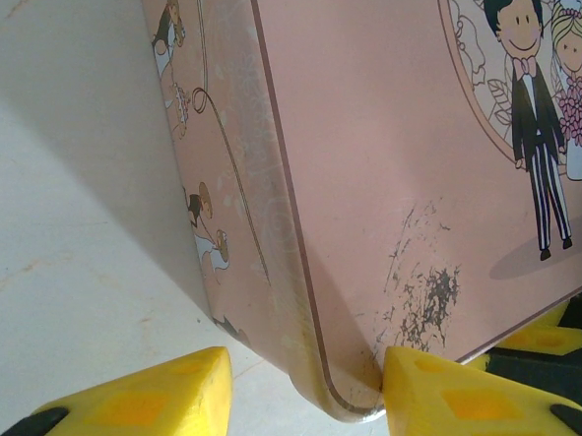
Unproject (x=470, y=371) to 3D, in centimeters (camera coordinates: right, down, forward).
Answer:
(3.5, 3.0, 7.4)

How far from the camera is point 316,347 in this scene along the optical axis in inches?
3.31

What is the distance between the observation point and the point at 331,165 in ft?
0.287

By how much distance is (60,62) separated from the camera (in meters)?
0.136

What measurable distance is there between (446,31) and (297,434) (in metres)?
0.173

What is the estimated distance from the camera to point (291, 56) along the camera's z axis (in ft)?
0.276

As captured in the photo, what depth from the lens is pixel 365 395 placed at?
0.090 meters

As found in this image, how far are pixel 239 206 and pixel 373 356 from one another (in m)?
0.051

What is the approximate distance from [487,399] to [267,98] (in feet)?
0.233

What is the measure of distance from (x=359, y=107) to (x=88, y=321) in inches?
4.63

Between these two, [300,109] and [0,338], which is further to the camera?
[0,338]

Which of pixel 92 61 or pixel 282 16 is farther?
pixel 92 61

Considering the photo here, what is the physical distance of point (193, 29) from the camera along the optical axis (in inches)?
4.25

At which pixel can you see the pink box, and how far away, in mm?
(378,184), 94 mm

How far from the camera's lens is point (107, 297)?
5.55 inches

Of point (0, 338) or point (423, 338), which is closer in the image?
point (423, 338)

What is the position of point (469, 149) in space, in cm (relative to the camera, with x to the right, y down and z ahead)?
(5.2, -2.0, 11.1)

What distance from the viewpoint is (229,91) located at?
0.094 metres
